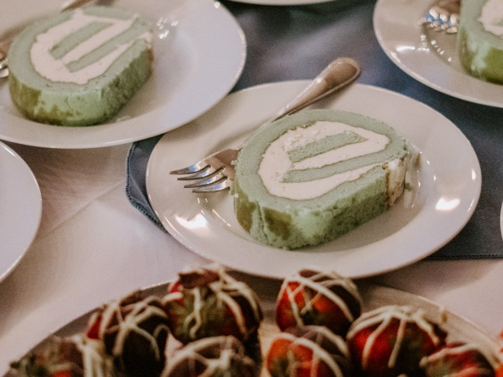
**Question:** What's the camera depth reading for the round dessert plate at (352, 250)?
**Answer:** ~0.63 m

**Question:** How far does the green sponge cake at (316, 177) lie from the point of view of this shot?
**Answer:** ~0.66 m

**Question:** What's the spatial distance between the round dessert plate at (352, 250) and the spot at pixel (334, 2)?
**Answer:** ~0.27 m

